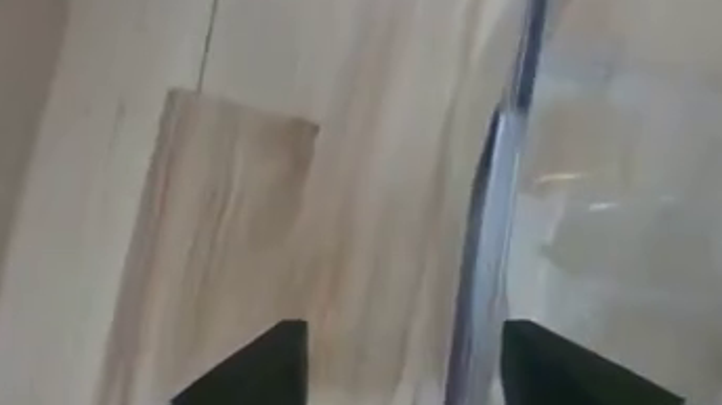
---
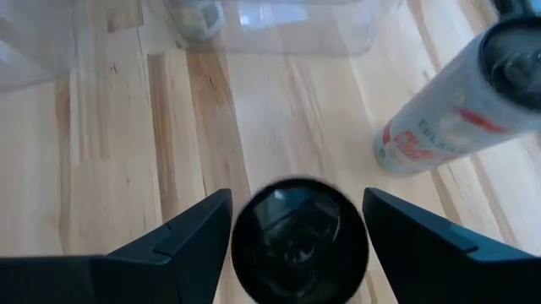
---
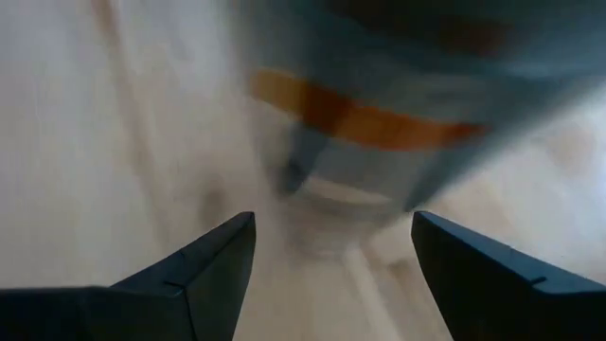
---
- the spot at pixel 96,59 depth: 0.20 metres.
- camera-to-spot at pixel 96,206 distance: 0.17 metres.
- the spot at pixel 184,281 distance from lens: 0.06 metres.
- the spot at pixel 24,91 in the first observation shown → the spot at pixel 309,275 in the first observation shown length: 0.10 metres.
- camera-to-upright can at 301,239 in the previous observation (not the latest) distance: 0.10 metres.
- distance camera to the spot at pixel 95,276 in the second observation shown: 0.04 metres.
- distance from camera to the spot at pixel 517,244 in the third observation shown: 0.17 metres.
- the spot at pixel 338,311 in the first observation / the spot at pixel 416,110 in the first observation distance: 0.06 metres.
